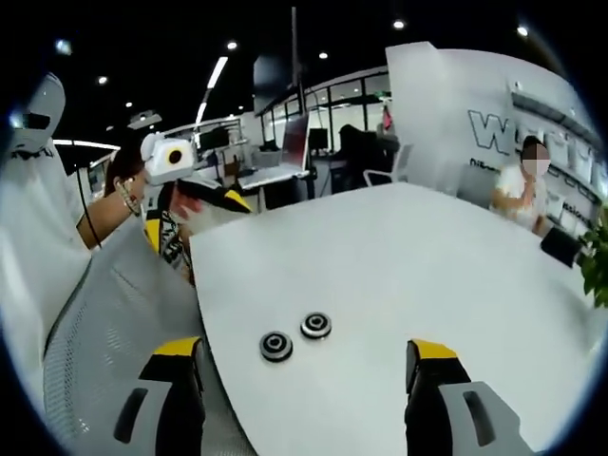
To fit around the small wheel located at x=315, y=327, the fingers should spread four centimetres.
